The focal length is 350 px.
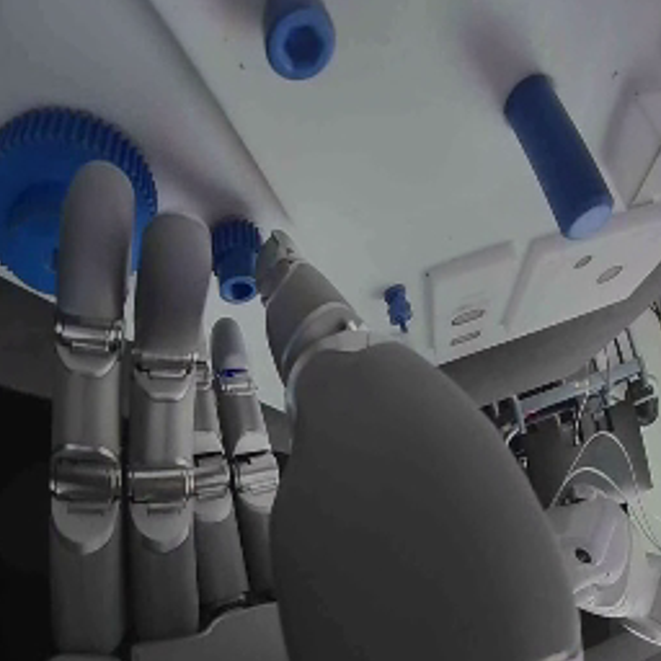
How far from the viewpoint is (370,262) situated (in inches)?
6.74

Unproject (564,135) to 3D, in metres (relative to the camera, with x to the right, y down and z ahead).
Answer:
(0.061, -0.043, 0.076)

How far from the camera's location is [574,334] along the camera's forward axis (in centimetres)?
37.9

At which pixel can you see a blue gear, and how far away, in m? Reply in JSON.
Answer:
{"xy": [42, 194], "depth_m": 0.073}

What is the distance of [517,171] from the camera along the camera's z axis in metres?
0.13

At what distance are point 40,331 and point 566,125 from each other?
230 millimetres

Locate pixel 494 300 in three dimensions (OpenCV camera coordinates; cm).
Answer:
(11.1, -1.8, 22.2)

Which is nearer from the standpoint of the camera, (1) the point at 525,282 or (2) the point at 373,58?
(2) the point at 373,58

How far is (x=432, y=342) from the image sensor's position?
0.872ft

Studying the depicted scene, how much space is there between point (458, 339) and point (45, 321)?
0.28 metres

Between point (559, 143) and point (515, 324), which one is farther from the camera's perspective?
point (515, 324)

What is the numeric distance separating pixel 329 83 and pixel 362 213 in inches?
1.84

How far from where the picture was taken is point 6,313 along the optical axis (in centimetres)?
12.4

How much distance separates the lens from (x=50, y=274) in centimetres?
9.1

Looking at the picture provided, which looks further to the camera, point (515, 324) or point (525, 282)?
point (515, 324)

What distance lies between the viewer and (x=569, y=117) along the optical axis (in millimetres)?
80

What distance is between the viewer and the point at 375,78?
3.15 inches
